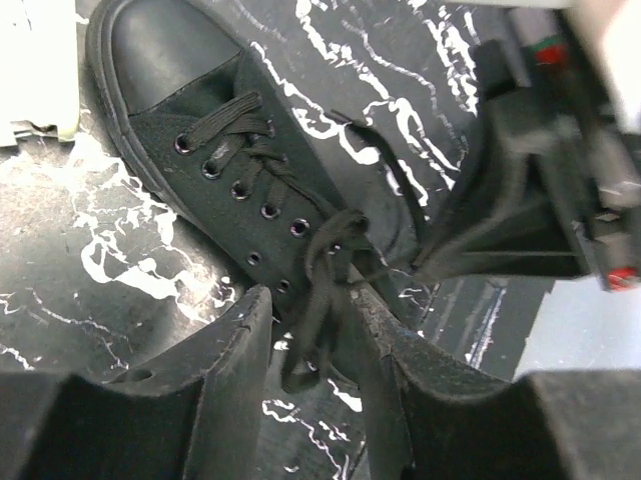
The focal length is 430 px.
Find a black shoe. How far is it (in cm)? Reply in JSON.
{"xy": [207, 135], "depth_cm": 19.4}
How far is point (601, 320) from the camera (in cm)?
45.4
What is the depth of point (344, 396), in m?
0.288
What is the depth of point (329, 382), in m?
0.282
